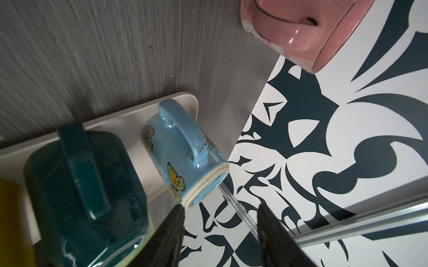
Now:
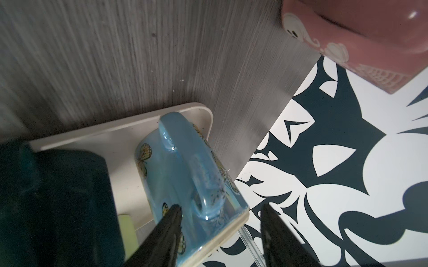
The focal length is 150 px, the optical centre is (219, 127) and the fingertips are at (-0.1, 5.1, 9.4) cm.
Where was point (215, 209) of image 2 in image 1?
[202, 158]
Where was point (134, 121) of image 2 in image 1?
[140, 108]
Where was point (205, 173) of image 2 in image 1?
[195, 137]
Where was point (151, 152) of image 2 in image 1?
[154, 131]
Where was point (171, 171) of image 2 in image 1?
[170, 141]
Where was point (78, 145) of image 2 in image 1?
[102, 128]
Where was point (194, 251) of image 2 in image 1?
[191, 186]
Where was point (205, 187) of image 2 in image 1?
[195, 144]
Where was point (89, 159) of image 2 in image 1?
[111, 137]
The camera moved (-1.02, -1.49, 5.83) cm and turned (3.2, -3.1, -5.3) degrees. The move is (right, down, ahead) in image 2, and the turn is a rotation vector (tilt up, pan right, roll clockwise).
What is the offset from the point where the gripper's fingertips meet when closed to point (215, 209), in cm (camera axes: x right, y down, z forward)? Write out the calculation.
Same point in image 1: (202, 158)
Lens distortion: small
Corrected for the turn = (202, 158) rotated by (-3.2, 3.1, 5.3) degrees = (207, 165)
Disparity in y = 165 − 209 = -44 px
Pixels from centre = 165 − 127 = 38 px
Depth = (focal length × move down − pixels from centre × move ahead) / disparity = (150 × (-1.49) − 38 × 5.83) / (-44) = (-223.5 − 221.54) / (-44) = -445.04 / (-44) = 10.1 cm
Right of the camera ≈ -0.3 cm
Down from the camera ≈ 5.2 cm
Offset = (right, down, depth) − fingertips = (-0.3, 5.2, 10.1) − (-0.1, 5.1, 9.4) = (-0.2, 0.1, 0.7) cm
Is that point where the fingertips would close? maybe
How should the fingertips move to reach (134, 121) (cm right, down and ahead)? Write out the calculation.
Same point in image 1: (140, 108)
Lens distortion: small
Corrected for the turn = (140, 108) rotated by (-3.2, 3.1, 5.3) degrees = (152, 110)
Disparity in x = 152 − 134 = 18 px
Pixels from centre = 152 − 219 = -67 px
Depth = (focal length × move right − pixels from centre × move ahead) / disparity = (150 × (-1.02) − (-67) × 5.83) / 18 = (-153 − (-390.61)) / 18 = 237.61 / 18 = 13.2 cm
Right of the camera = (x − centre x) × depth / focal length = (134 − 219) × 13.2 / 150 = -7.5 cm
Down from the camera = (y − centre y) × depth / focal length = (121 − 127) × 13.2 / 150 = -0.5 cm
Offset = (right, down, depth) − fingertips = (-7.5, -0.5, 13.2) − (-0.1, 5.1, 9.4) = (-7.4, -5.6, 3.8) cm
Is that point where the fingertips would close? no
